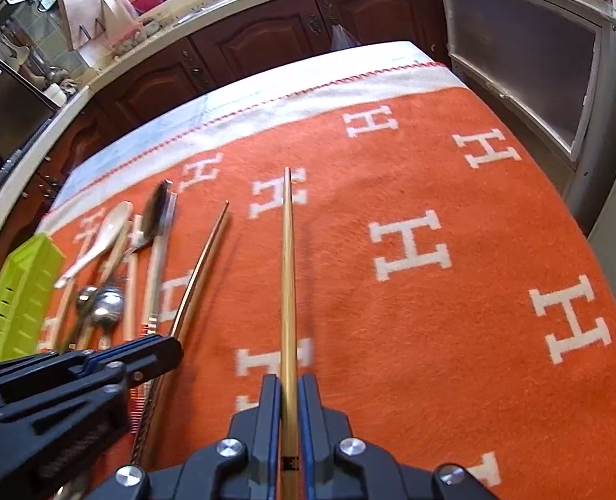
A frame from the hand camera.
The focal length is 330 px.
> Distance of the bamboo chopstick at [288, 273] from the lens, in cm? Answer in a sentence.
The bamboo chopstick at [288, 273] has a depth from the camera of 15.8 cm.
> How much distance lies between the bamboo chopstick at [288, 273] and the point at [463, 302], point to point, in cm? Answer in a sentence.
Measured point to point, the bamboo chopstick at [288, 273] and the point at [463, 302] are 9.5 cm apart.
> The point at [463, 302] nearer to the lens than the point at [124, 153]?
Yep
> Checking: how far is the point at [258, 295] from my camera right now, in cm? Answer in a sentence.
The distance between the lens and the point at [258, 295] is 20.2 cm.
